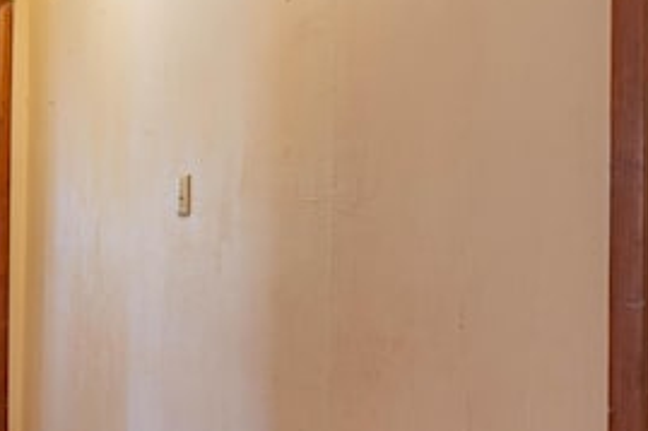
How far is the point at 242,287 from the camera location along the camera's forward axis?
2057mm

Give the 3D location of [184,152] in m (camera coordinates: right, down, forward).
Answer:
(-0.39, -0.18, 2.37)

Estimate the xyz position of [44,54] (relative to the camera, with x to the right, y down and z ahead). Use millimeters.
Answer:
(-1184, -691, 3651)

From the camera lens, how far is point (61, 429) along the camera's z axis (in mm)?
3356

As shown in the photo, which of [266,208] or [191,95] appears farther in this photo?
[191,95]

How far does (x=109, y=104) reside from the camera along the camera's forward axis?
293cm

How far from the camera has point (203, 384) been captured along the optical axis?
2234mm

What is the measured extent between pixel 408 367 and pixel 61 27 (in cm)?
251

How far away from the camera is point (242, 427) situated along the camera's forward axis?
2.05 meters

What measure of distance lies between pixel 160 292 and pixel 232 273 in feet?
1.58

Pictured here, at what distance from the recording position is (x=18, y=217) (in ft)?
12.7

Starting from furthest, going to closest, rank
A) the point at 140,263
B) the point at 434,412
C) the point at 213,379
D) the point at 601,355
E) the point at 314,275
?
1. the point at 140,263
2. the point at 213,379
3. the point at 314,275
4. the point at 434,412
5. the point at 601,355

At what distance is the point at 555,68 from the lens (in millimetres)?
1211

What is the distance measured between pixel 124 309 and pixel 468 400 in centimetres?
166

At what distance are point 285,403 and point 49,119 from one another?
7.05ft

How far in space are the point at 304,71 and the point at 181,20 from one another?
0.71 meters

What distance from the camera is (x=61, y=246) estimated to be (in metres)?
3.40

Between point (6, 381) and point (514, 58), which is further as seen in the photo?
point (6, 381)

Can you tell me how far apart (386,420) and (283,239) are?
52cm

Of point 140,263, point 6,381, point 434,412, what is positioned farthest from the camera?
point 6,381

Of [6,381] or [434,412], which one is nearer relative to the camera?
[434,412]

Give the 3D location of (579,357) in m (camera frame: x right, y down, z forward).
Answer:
(0.37, 0.21, 1.17)

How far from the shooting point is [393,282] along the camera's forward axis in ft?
5.07
